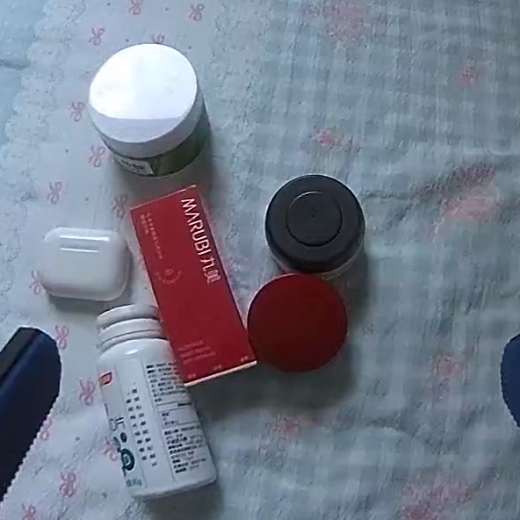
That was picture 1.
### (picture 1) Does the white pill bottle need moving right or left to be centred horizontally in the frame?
right

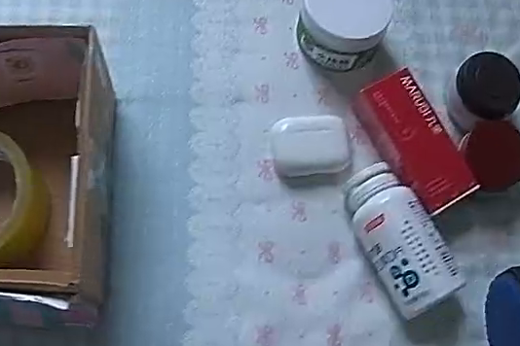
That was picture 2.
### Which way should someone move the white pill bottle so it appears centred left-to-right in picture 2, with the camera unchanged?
left

